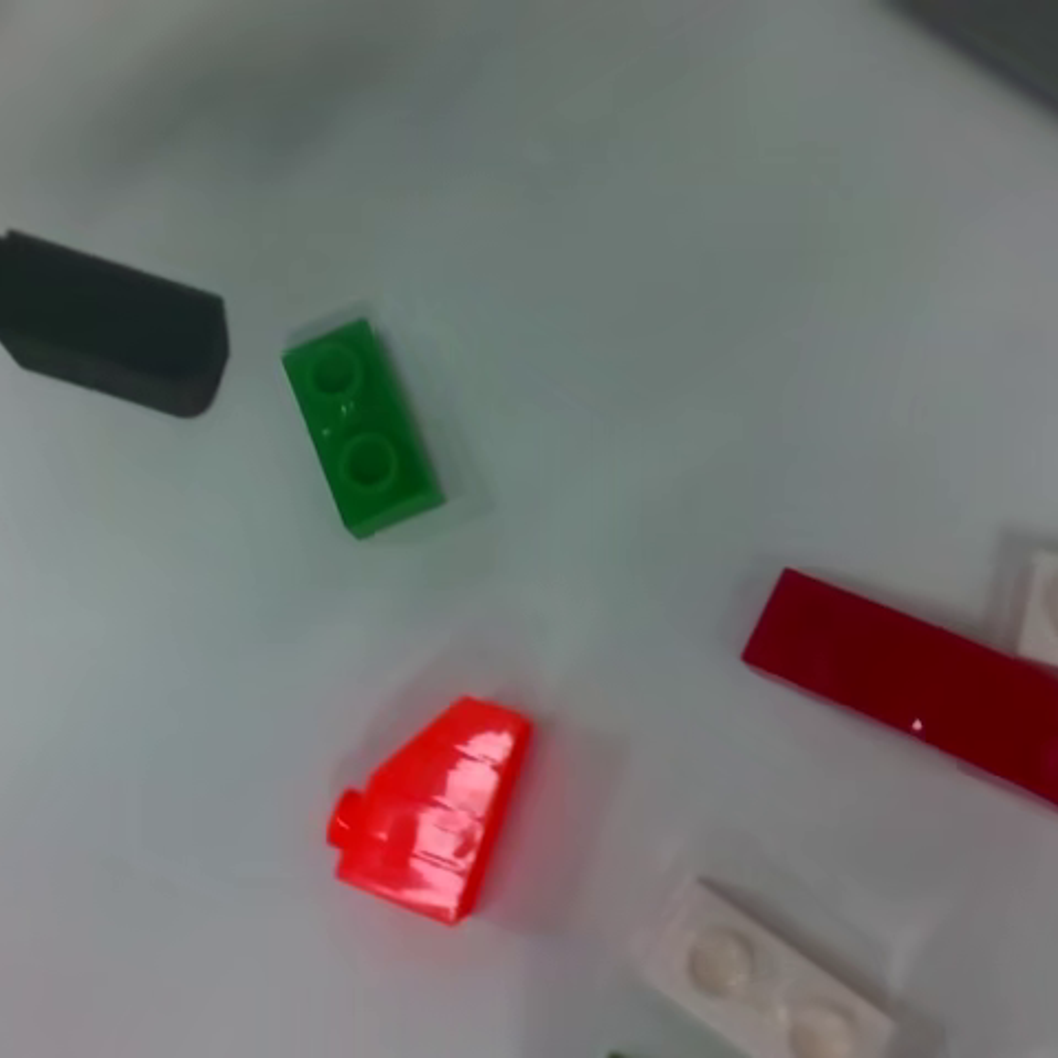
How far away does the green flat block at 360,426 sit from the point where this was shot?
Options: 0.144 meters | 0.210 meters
0.210 meters

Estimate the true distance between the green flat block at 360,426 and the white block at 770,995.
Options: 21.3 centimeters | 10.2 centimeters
10.2 centimeters

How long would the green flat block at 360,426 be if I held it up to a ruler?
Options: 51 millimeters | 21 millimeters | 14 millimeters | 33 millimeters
33 millimeters

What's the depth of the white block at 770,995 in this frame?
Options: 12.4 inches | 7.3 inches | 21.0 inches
7.3 inches

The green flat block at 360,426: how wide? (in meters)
0.016 meters

